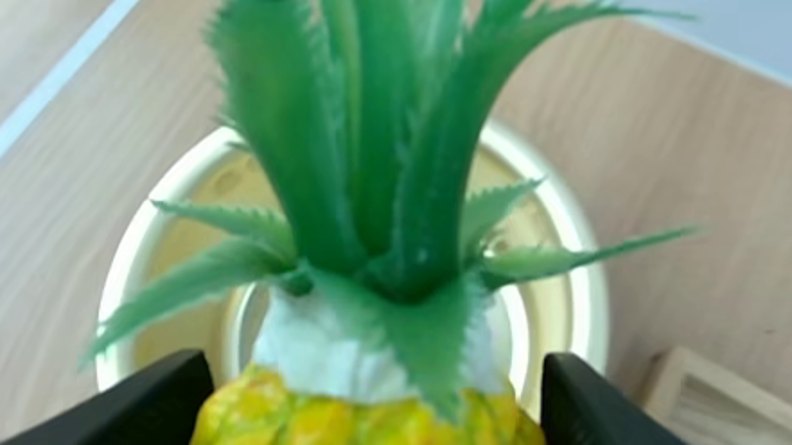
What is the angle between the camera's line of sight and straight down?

22 degrees

